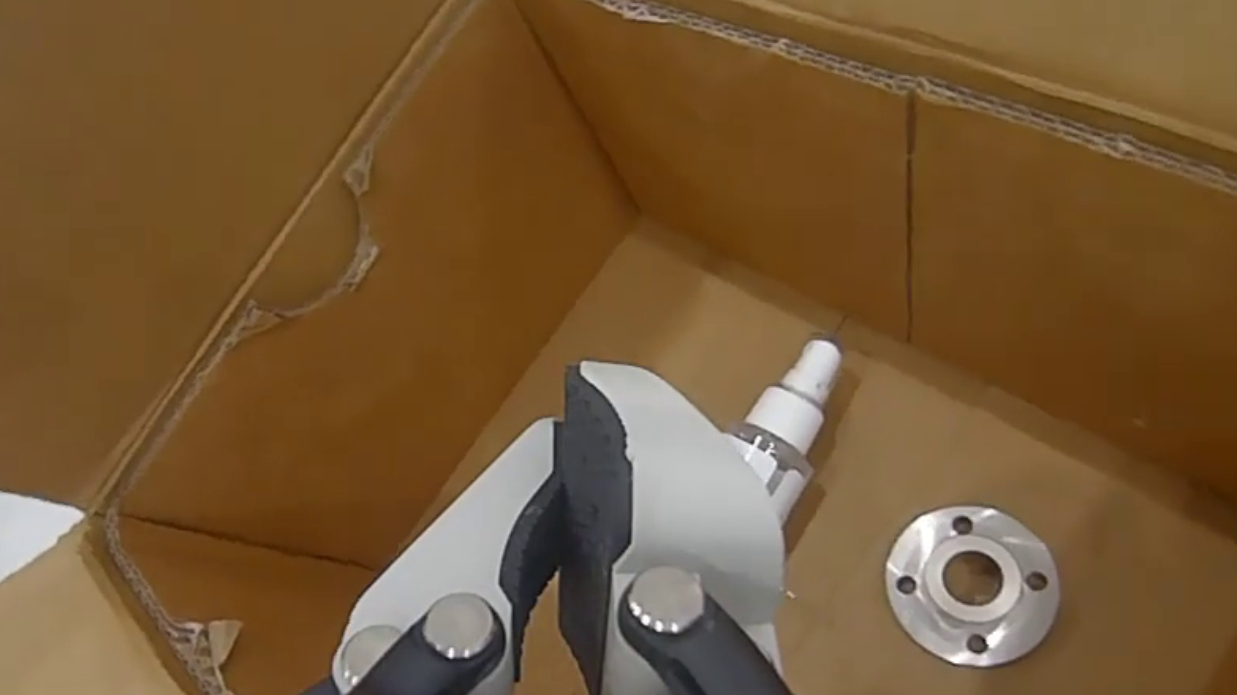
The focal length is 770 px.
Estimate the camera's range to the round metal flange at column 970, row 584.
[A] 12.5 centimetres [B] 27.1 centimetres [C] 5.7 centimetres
[B] 27.1 centimetres
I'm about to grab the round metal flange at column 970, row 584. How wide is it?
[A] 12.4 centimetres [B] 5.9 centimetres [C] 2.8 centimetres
[B] 5.9 centimetres
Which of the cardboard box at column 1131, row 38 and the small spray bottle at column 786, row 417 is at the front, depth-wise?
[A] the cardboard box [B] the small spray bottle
[A] the cardboard box
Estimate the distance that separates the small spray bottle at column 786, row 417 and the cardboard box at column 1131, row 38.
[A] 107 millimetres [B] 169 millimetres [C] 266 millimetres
[B] 169 millimetres
